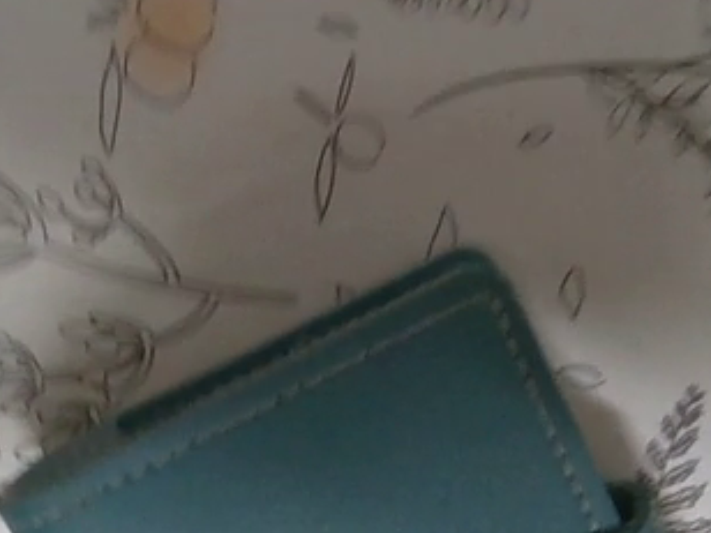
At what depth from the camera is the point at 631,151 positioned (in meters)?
0.126

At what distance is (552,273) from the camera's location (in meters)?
0.128

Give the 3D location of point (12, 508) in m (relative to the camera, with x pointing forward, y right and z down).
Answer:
(0.108, -0.043, 0.030)

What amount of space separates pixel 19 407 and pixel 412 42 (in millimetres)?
76

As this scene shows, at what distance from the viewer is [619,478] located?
0.133 m

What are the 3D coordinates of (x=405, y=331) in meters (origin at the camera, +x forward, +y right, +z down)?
(0.109, 0.006, 0.008)

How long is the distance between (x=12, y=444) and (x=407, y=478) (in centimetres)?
6.0

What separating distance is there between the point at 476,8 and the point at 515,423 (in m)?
0.054

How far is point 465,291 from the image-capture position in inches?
4.31

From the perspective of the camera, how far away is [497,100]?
12.5cm

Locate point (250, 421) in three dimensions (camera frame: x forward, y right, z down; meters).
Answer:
(0.109, -0.013, 0.019)

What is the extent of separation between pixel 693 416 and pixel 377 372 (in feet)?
0.173

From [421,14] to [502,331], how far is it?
4.4cm

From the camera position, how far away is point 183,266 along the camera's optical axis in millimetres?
126

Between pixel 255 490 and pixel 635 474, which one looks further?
pixel 635 474

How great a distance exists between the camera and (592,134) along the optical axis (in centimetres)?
12.6

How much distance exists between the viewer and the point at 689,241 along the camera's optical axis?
12.8 centimetres

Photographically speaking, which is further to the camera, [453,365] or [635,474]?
[635,474]

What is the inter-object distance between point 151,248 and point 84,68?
0.026m

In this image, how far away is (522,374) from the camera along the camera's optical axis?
0.365 ft
